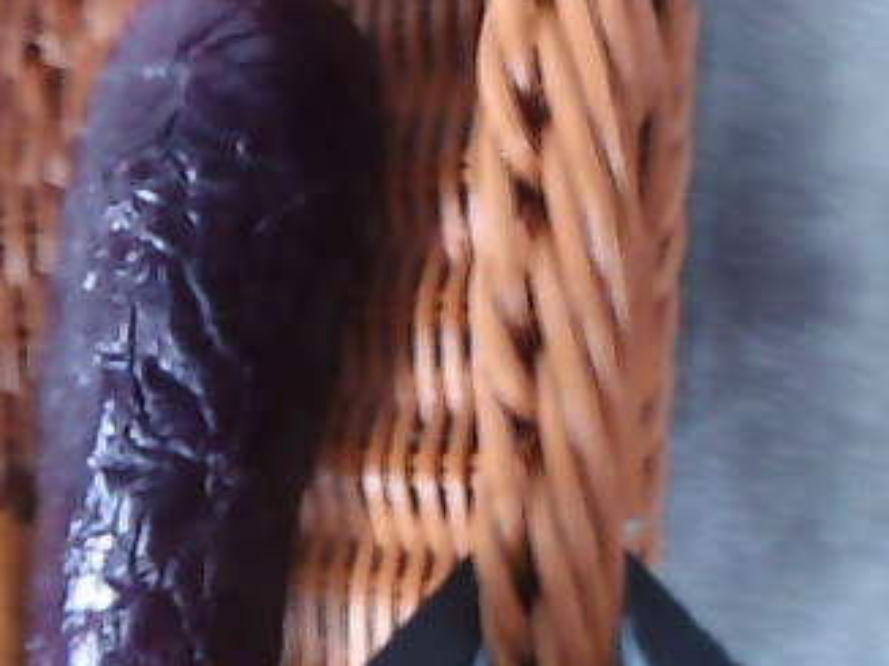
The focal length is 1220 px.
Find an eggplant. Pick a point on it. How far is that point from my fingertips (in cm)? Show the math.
Where the fingertips would meet: pixel (564, 577), depth ~ 13.4 cm
Eggplant: pixel (227, 156), depth ~ 16.7 cm
Ahead = object depth - fingertip depth = 16.7 - 13.4 = 3.3 cm
Right of the fingertips ~ -4.6 cm
Down from the fingertips ~ -5.1 cm
Distance = sqrt(ahead**2 + right**2 + down**2) = sqrt(3.3**2 + (-4.6)**2 + (-5.1)**2) = 7.6 cm
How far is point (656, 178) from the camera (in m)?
0.13
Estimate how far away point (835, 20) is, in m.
0.18
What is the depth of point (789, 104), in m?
0.19
